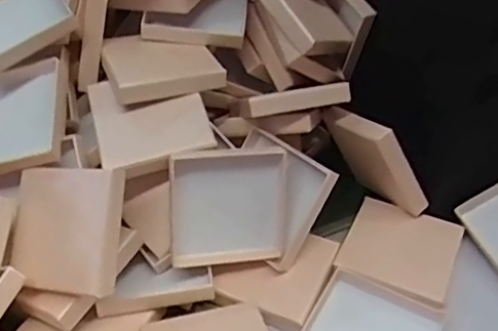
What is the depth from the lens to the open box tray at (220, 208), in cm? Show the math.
Opposite edges: (227, 149), (227, 263)
Real size parallel to the image plane ≈ 7.5 cm
Apparent size = 263 - 149 = 114 px
Focal length ≈ 600 px
Depth = focal length * real size / apparent size = 600 * 7.5 / 114 = 39.5 cm
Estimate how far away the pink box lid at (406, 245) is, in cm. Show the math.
Opposite edges: (348, 232), (453, 267)
Real size parallel to the image plane ≈ 7.9 cm
Apparent size = sqrt((453 - 348)^2 + (267 - 232)^2) = 111 px
Depth = focal length * real size / apparent size = 600 * 7.9 / 111 = 42.7 cm
